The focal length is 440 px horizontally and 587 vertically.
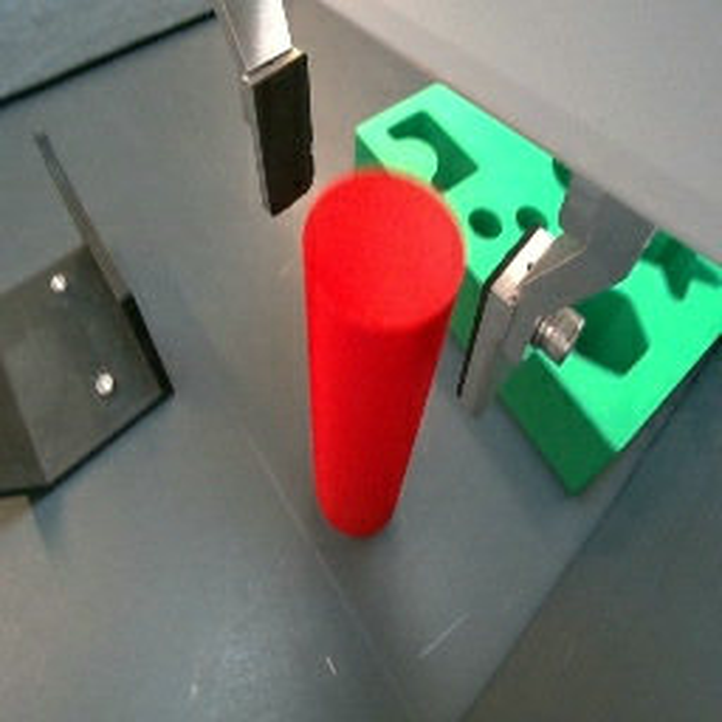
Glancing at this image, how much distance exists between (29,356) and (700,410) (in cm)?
42.4

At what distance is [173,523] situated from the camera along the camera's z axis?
246 millimetres

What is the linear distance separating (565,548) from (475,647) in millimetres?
70

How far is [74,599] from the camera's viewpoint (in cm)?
22.7

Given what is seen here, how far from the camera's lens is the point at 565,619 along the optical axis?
8.60 inches

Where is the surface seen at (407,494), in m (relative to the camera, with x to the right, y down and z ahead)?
(0.032, 0.059, 0.260)

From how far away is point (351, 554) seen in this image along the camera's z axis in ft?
0.80

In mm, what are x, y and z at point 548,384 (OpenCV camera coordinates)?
(110, 10, 246)

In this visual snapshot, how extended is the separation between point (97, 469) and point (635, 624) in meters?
0.29

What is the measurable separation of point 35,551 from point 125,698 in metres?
0.08

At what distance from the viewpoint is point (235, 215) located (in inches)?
13.61

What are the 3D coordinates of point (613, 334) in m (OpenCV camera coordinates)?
(0.166, -0.013, 0.278)

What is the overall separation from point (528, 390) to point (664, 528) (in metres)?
0.09

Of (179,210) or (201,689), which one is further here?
(179,210)

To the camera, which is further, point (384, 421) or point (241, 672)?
point (241, 672)

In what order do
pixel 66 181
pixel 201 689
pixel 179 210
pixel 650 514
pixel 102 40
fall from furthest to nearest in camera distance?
pixel 102 40 > pixel 179 210 > pixel 66 181 > pixel 650 514 > pixel 201 689

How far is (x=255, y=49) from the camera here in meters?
0.13

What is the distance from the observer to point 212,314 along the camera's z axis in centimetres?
30.6

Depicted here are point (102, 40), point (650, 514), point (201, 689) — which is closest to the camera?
point (201, 689)

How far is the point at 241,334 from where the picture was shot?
300 mm

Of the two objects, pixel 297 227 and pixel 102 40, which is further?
pixel 102 40

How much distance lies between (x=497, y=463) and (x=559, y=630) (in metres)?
0.08

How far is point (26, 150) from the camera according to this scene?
1.199 feet
